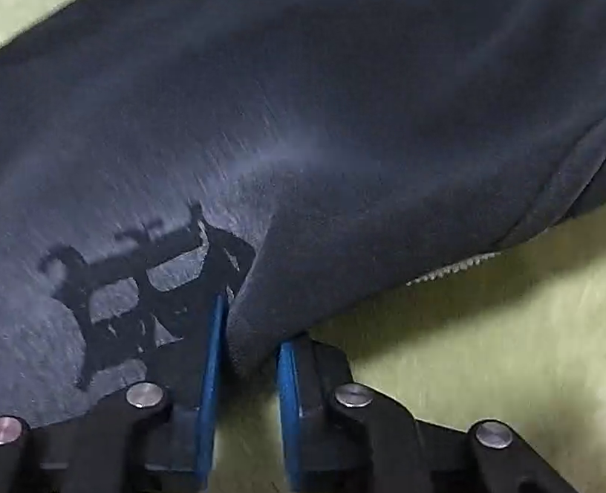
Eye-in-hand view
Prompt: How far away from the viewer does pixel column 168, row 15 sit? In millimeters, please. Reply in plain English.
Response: Somewhere near 230mm.

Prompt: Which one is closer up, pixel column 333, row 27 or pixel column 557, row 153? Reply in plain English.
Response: It's pixel column 557, row 153.

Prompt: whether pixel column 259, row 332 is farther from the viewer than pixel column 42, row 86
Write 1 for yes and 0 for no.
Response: 0

